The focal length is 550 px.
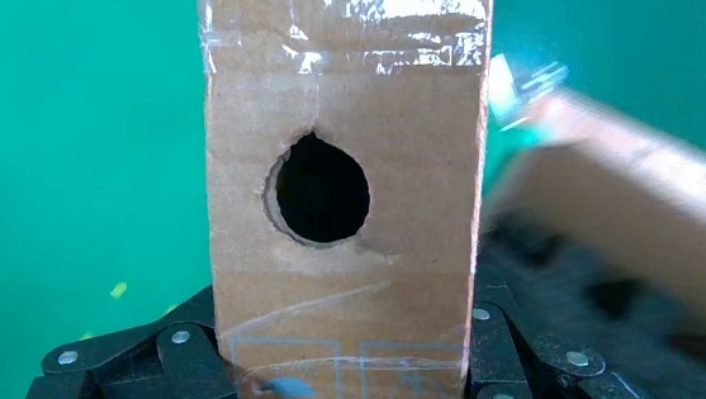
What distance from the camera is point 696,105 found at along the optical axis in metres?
0.506

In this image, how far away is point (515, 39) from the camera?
1.723 ft

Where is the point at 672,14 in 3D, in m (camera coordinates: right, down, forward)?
(0.289, -0.167, 0.515)

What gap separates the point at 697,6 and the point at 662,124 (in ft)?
0.366

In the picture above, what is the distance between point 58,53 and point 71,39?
18 mm

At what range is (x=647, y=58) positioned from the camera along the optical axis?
0.514 m

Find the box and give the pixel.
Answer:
[349,81]

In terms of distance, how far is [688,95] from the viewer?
19.97 inches

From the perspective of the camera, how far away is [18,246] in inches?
20.39

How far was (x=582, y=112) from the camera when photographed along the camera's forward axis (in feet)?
1.683

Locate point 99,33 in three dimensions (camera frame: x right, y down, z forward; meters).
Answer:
(-0.237, -0.154, 0.522)

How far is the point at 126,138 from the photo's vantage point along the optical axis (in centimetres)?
51.6

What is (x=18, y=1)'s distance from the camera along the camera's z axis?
0.527 m

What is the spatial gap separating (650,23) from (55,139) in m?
0.561

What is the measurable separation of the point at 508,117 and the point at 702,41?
7.27 inches
